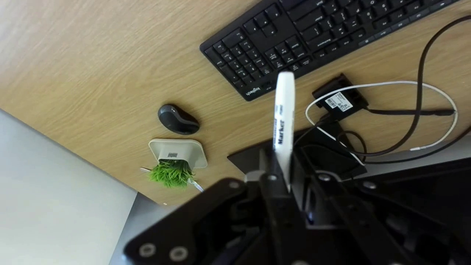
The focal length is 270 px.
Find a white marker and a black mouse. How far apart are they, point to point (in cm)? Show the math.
White marker: pixel (283, 126), depth ≈ 15.8 cm
Black mouse: pixel (179, 122), depth ≈ 59.0 cm
Gap across the image ≈ 15.3 cm
Depth gap = 59.0 − 15.8 = 43.2 cm
Total distance = √(gap across the image² + depth gap²) = √(15.3² + 43.2²) = 45.8 cm
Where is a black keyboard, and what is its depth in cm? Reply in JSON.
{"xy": [290, 35], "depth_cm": 41.6}
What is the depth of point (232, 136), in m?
0.66
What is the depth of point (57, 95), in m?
0.62
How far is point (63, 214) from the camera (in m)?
0.83
